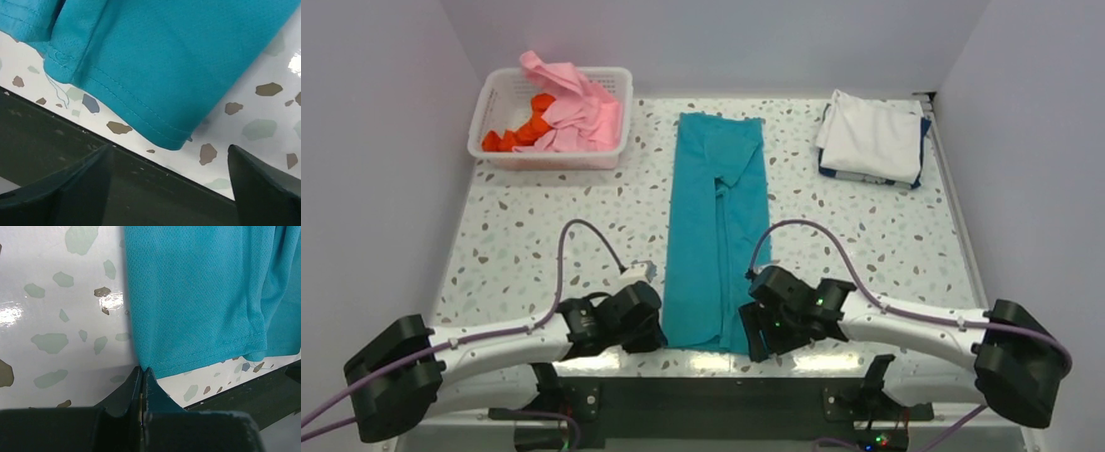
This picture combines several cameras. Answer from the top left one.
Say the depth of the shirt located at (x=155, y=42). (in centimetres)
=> It's about 13.3 centimetres away.
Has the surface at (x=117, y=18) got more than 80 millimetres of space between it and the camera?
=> yes
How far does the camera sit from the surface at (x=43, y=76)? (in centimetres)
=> Around 17.8 centimetres.
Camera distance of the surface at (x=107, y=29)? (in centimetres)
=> 13.6 centimetres, roughly.
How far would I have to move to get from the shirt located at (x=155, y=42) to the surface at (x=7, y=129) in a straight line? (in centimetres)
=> Around 15.8 centimetres, point to point.
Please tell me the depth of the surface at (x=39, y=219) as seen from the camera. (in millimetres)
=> 68 millimetres or so.
